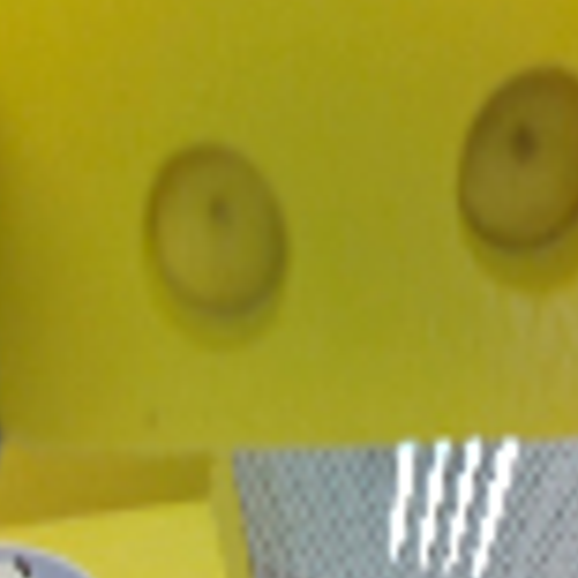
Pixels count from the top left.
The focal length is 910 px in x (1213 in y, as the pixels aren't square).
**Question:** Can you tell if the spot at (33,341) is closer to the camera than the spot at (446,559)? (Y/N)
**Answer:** Y.

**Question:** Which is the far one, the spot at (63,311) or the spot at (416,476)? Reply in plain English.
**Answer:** Of the pair the spot at (63,311) and the spot at (416,476), the one farther out is the spot at (416,476).

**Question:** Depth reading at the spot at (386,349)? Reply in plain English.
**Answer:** The depth at the spot at (386,349) is 2.6 inches.

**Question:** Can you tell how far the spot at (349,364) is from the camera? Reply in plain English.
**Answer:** From where the picture was taken, the spot at (349,364) is about 2.6 inches away.

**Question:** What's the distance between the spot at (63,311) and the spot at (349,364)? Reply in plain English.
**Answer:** The distance separating the spot at (63,311) and the spot at (349,364) is roughly 0.8 inches.

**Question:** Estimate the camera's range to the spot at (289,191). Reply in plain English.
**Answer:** The depth of the spot at (289,191) is 2.6 inches.

